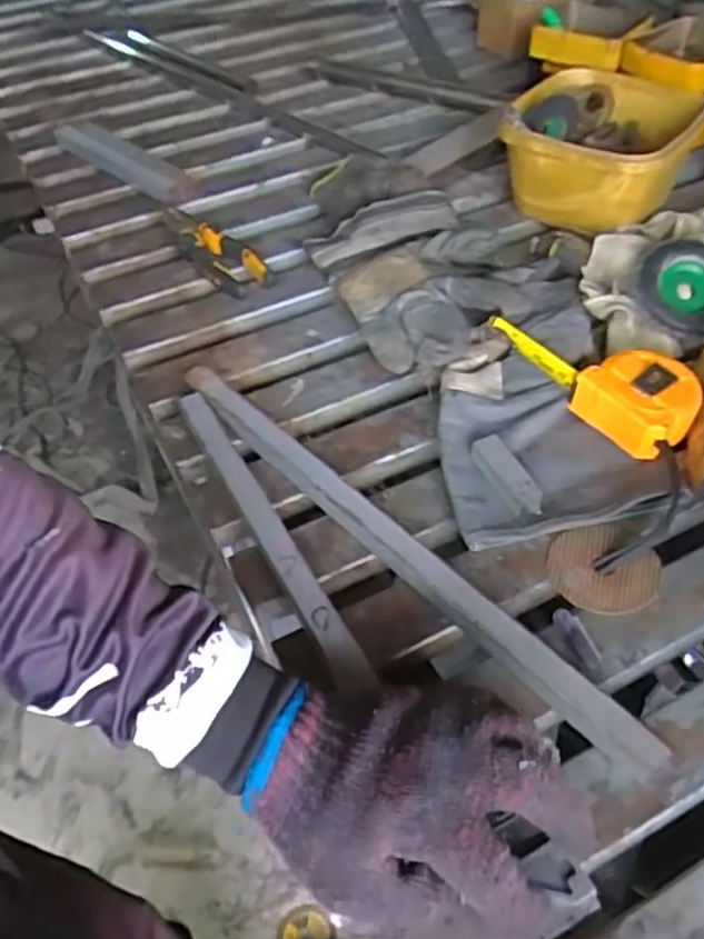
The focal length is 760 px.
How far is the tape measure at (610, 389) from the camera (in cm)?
58.9
